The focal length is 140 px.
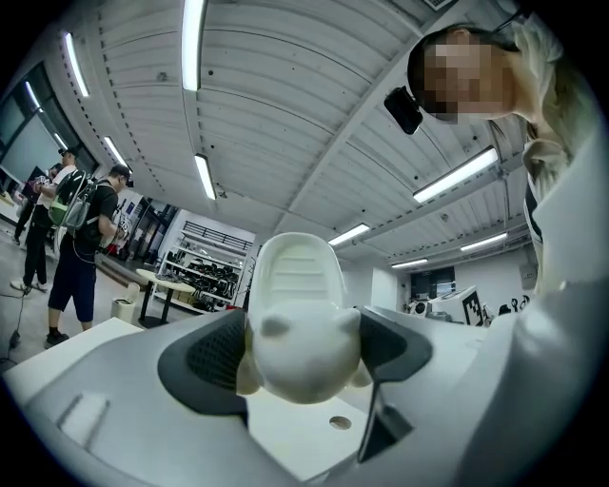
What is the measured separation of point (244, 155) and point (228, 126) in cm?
53.1

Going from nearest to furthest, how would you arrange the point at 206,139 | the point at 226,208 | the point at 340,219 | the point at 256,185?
the point at 206,139 → the point at 256,185 → the point at 340,219 → the point at 226,208

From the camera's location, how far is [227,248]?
11.664 feet

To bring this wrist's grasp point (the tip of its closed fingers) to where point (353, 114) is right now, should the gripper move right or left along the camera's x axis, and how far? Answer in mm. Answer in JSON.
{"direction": "right", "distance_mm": 523}

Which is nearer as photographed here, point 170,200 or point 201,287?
point 201,287

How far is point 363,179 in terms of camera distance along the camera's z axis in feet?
6.706

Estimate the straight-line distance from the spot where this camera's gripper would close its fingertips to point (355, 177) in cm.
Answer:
235.0

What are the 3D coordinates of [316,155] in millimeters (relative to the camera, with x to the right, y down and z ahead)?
(206, -1222, 1856)

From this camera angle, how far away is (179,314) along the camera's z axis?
2.316 m

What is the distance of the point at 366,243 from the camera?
153.13 inches

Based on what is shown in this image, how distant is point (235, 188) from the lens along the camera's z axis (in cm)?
286.1

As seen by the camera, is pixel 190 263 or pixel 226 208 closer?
pixel 190 263

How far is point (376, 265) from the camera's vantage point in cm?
449.6

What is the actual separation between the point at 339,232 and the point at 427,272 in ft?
14.422

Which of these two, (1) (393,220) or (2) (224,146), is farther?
(1) (393,220)

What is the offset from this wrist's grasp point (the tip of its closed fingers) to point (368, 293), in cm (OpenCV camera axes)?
(214.7, 163.2, 413.0)

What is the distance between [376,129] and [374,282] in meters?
4.258

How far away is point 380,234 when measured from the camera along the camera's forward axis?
3.104m

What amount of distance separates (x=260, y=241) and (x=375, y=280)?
12.723 feet

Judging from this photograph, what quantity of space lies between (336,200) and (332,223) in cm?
87.4

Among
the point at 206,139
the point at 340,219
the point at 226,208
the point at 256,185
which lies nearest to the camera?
the point at 206,139

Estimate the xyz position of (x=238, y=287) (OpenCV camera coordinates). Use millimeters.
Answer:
(-1509, 1105, 3164)

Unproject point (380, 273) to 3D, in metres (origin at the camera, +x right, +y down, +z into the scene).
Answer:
(2.662, 1.097, 4.477)

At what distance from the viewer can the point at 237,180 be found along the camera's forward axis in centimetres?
260.1

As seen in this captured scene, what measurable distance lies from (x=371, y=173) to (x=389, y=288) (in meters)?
4.262

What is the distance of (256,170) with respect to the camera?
2.310 m

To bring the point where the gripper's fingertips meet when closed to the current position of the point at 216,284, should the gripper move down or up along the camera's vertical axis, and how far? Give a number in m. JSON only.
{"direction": "down", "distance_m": 0.978}
